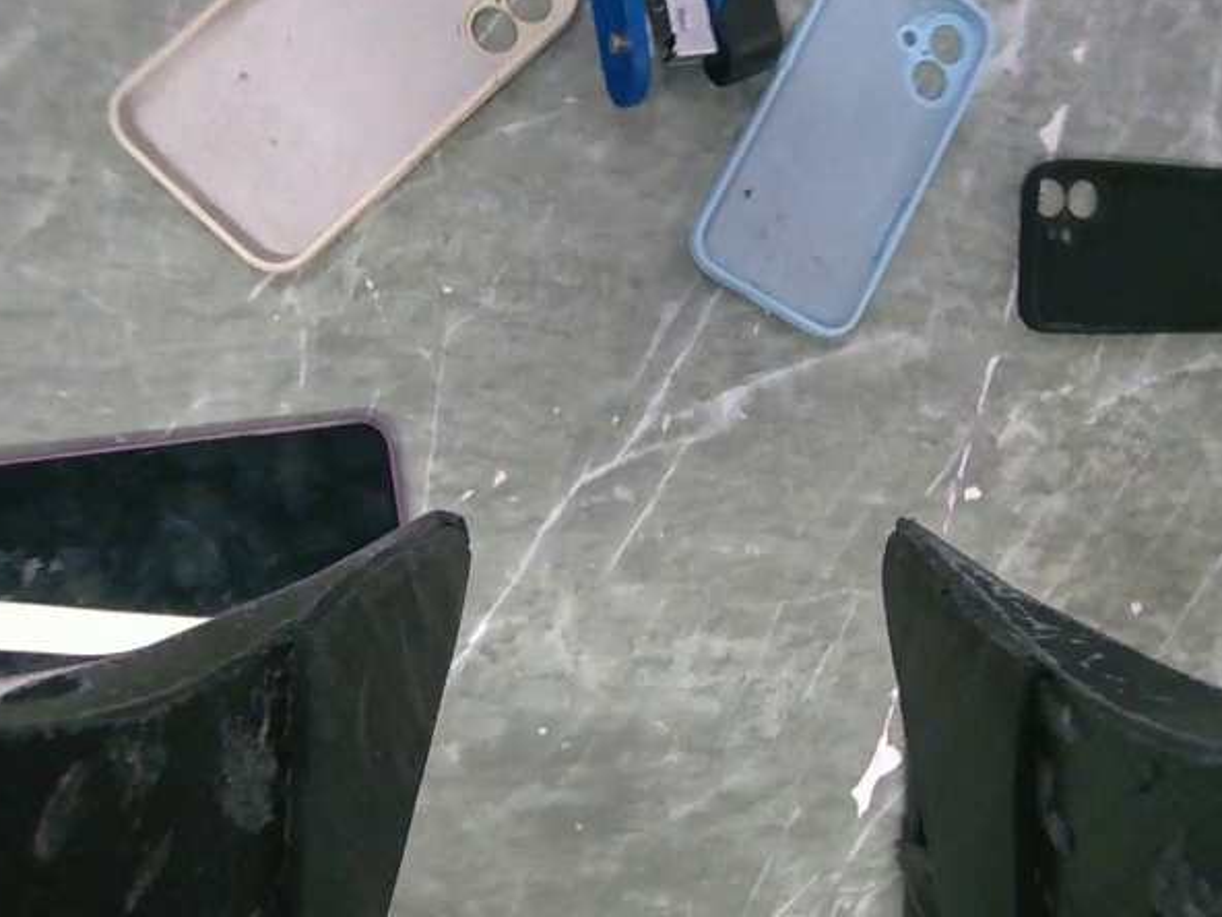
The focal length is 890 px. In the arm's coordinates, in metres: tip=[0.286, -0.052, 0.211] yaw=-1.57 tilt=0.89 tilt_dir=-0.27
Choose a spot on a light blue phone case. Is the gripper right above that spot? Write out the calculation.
Light blue phone case: pixel (804, 219)
Where the gripper would land: (524, 449)
Error right in the image ≈ 0.109 m
Error up in the image ≈ 0.092 m
Image right, in the arm's axes = (cos(yaw), sin(yaw)) = (cos(-1.57), sin(-1.57)) = (0.001, -1.000)
Image up, in the arm's axes = (-sin(yaw), cos(yaw)) = (1.000, 0.001)
Move = error right × image right + error up × image up = 0.109 × (0.001, -1.000) + 0.092 × (1.000, 0.001) = (0.092, -0.109) m
New position = tip + move = (0.286, -0.052) + (0.092, -0.109) = (0.378, -0.161) m
Length of the move = √(0.092² + (-0.109)²) = 0.143 m
Lined up (within 0.02 m)? 0.143 ≥ 0.02, so no
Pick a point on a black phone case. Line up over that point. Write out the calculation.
Black phone case: pixel (1175, 261)
Where the gripper would land: (524, 449)
Error right in the image ≈ 0.294 m
Error up in the image ≈ 0.086 m
Image right, in the arm's axes = (cos(yaw), sin(yaw)) = (cos(-1.57), sin(-1.57)) = (0.001, -1.000)
Image up, in the arm's axes = (-sin(yaw), cos(yaw)) = (1.000, 0.001)
Move = error right × image right + error up × image up = 0.294 × (0.001, -1.000) + 0.086 × (1.000, 0.001) = (0.086, -0.294) m
New position = tip + move = (0.286, -0.052) + (0.086, -0.294) = (0.372, -0.346) m
Length of the move = √(0.086² + (-0.294)²) = 0.306 m
Already lined up (within 0.02 m)? 0.306 ≥ 0.02, so no
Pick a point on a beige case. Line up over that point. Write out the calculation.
Beige case: pixel (312, 85)
Where the gripper would land: (524, 449)
Error right in the image ≈ -0.073 m
Error up in the image ≈ 0.125 m
Image right, in the arm's axes = (cos(yaw), sin(yaw)) = (cos(-1.57), sin(-1.57)) = (0.001, -1.000)
Image up, in the arm's axes = (-sin(yaw), cos(yaw)) = (1.000, 0.001)
Move = error right × image right + error up × image up = -0.073 × (0.001, -1.000) + 0.125 × (1.000, 0.001) = (0.125, 0.073) m
New position = tip + move = (0.286, -0.052) + (0.125, 0.073) = (0.411, 0.021) m
Length of the move = √(0.125² + 0.073²) = 0.145 m
Already lined up (within 0.02 m)? 0.145 ≥ 0.02, so no
